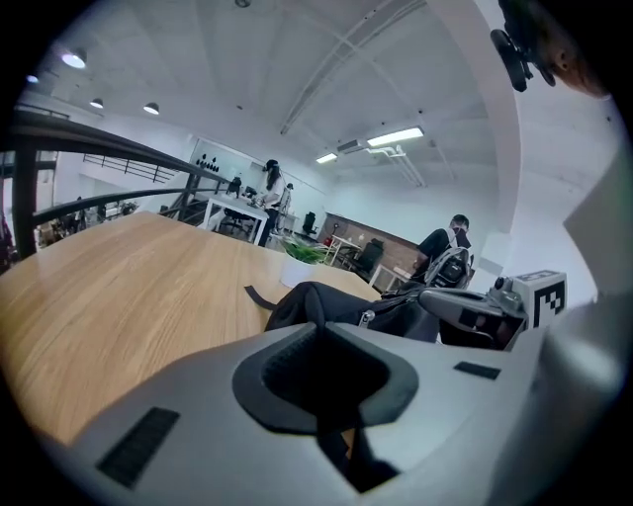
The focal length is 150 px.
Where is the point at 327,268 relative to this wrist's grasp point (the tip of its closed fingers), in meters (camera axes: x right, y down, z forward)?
(0.052, 0.035, 0.703)

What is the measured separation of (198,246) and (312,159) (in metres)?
6.08

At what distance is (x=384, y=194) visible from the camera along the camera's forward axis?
374.9 cm

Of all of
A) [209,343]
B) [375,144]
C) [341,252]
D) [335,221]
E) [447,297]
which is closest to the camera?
[447,297]

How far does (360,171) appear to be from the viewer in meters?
4.58

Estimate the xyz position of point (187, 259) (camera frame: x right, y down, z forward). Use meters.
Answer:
(-0.348, 0.019, 0.328)

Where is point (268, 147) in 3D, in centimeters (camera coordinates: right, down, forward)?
(-176.0, -382.2, 465.8)

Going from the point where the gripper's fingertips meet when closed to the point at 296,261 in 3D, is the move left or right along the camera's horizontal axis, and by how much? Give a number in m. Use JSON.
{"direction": "left", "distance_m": 0.065}

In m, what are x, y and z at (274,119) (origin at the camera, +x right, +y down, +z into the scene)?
(-1.391, -4.387, 3.843)

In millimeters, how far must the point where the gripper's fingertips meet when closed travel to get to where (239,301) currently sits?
260

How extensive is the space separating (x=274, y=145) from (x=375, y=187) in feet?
12.75

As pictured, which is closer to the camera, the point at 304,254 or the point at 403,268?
the point at 304,254

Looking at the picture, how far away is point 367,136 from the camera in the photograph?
2.99m

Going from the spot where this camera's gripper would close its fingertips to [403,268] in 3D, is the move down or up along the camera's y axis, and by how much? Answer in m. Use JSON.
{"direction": "down", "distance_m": 0.294}

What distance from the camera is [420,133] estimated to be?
158.8cm

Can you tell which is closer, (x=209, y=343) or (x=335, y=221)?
(x=209, y=343)

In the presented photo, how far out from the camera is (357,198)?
460.7 cm

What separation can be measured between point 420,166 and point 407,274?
247.0 cm

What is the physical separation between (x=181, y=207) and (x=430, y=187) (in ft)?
13.82

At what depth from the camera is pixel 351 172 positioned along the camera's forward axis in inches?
196.81

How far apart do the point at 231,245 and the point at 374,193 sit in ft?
14.40

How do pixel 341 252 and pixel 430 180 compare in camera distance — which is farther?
pixel 341 252

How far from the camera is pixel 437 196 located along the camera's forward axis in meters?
2.52

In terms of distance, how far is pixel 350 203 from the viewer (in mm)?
4828

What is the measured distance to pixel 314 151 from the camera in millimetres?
5081

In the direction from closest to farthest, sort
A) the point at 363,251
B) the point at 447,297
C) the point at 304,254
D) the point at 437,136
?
the point at 447,297 < the point at 304,254 < the point at 437,136 < the point at 363,251

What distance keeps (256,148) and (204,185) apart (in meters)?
2.29
